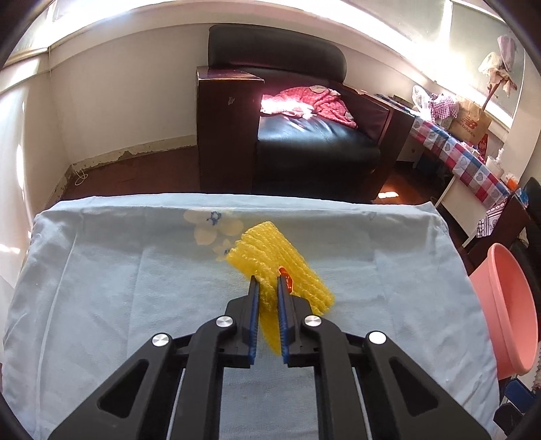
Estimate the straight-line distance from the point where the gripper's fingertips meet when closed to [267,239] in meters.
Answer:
0.029

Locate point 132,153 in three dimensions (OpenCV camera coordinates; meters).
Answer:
(-0.895, -0.499, 1.089)

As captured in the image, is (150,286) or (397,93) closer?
(150,286)

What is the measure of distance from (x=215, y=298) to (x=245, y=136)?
0.545 m

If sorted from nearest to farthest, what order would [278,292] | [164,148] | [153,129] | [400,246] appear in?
[278,292] → [400,246] → [153,129] → [164,148]

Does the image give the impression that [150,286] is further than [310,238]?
No

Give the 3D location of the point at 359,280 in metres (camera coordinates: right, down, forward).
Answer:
(0.076, 0.043, 0.162)

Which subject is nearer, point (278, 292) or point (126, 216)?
point (278, 292)

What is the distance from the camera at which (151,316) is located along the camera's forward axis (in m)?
0.119

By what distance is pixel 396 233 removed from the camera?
0.196 metres

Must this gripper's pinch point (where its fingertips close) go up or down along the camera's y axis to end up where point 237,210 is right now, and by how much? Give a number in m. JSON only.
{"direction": "up", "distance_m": 0.051}

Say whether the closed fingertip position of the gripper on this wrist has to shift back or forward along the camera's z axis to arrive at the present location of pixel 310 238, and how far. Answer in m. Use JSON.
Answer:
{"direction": "forward", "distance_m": 0.047}

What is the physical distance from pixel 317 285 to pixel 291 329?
6.9 centimetres

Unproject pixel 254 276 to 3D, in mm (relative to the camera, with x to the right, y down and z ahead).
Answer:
(-9, 27, 119)

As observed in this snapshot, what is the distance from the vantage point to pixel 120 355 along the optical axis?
9.5 centimetres

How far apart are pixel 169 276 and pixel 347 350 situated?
0.130 meters

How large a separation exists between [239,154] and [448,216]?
1.495 m

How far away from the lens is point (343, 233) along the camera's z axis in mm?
185

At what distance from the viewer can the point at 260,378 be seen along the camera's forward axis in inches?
4.17

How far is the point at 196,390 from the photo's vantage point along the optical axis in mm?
43

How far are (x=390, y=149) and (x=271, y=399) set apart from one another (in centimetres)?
98.6

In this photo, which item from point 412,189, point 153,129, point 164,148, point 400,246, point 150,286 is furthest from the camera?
point 412,189

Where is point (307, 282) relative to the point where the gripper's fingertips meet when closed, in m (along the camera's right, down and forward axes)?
(0.027, 0.001, 0.007)

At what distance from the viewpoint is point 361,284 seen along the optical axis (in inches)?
6.26

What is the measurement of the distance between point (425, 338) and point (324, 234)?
0.140m

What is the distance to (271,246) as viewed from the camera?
13.4 centimetres

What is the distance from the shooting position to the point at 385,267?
0.173 metres
